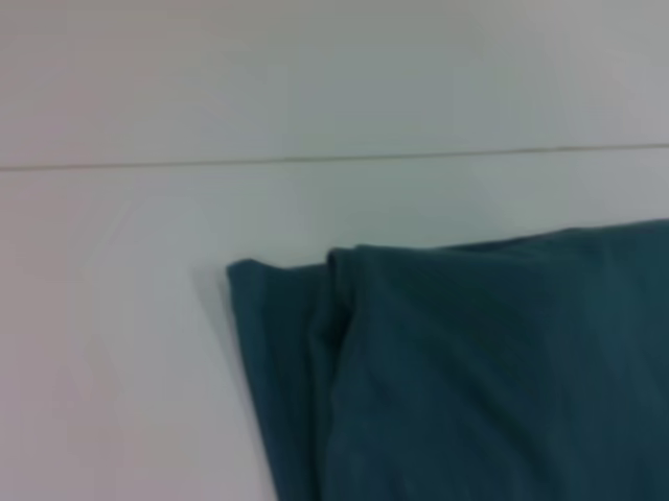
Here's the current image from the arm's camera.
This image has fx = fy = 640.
Estimate how far from the lens the surface at [656, 243] is. Answer: 347 mm
I want to know how far the surface at [440, 54] is from the camera. Answer: 421 mm
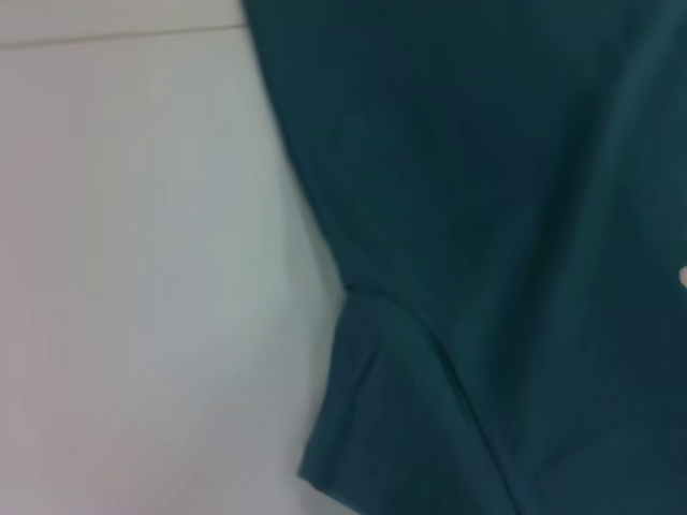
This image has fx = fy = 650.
Estimate how far from the lens the surface at [229, 471] is. Answer: 249 mm
I want to know how far the surface at [354, 332] is from the camera. Answer: 280 mm
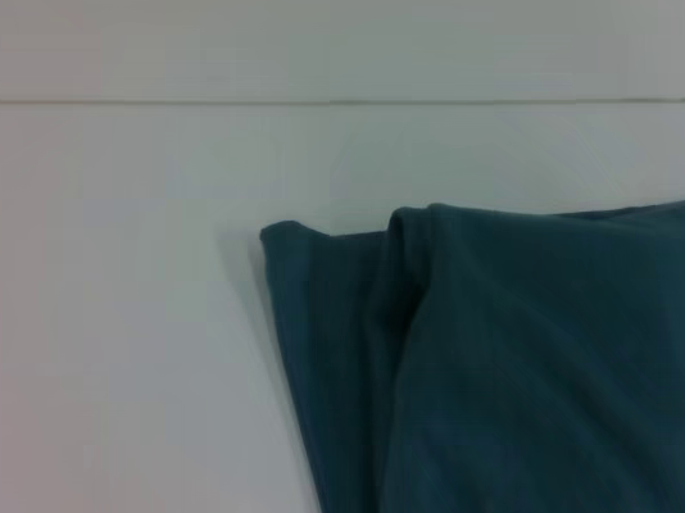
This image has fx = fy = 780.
Estimate how far from the lens the surface at [436, 4] is. Answer: 374 mm
I want to know how far the surface at [336, 412] is from the camera. Answer: 226 mm
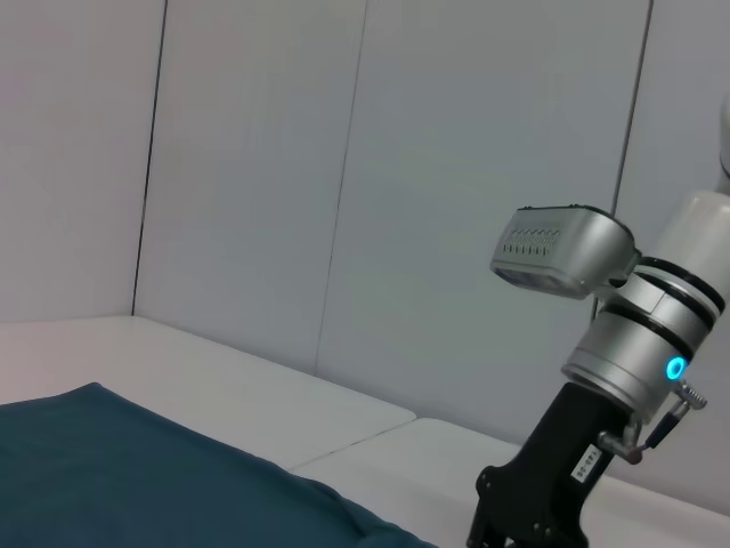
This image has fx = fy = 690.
Estimate how far from the lens the surface at [391, 138] is. Answer: 938 mm
I want to know how far the surface at [268, 49] is from the camera. Answer: 1032 mm
